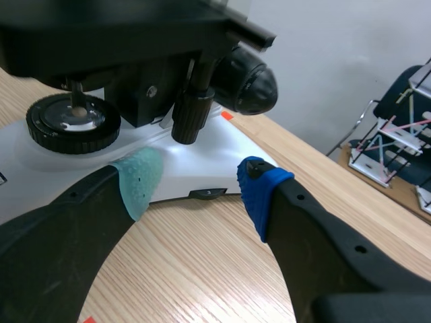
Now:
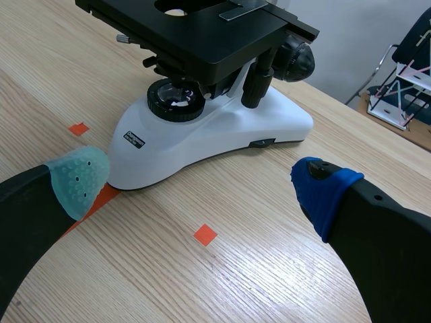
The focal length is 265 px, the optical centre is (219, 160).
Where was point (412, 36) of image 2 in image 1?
[392, 93]
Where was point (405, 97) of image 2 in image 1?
[387, 154]
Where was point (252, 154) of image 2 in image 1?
[195, 207]
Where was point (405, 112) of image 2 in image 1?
[387, 169]
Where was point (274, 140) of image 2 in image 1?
[225, 190]
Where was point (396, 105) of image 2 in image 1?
[378, 161]
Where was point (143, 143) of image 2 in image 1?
[3, 181]
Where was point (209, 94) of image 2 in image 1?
[129, 120]
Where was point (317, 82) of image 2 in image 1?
[299, 131]
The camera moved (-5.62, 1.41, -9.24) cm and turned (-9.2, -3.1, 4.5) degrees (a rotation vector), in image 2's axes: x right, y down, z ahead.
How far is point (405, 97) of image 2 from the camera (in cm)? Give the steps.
In image 1: (387, 154)
Lens distortion: small
Corrected for the turn = (387, 154) rotated by (9.2, 3.1, -4.5) degrees = (409, 95)
Shift in x = 409 − 405 = 4 px, too small to triangulate
Estimated depth ≈ 106.2 cm
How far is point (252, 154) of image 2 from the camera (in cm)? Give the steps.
In image 1: (195, 207)
Lens distortion: small
Corrected for the turn = (195, 207) rotated by (9.2, 3.1, -4.5) degrees = (212, 165)
Shift in x = 212 − 252 = -40 px
Pixels from centre = 212 − 219 = -7 px
Depth = (focal length × move right − pixels from centre × move ahead) / shift = (265 × (-5.62) − (-7) × (-9.24)) / (-40) = (-1489.3 − 64.68) / (-40) = -1553.98 / (-40) = 38.8 cm
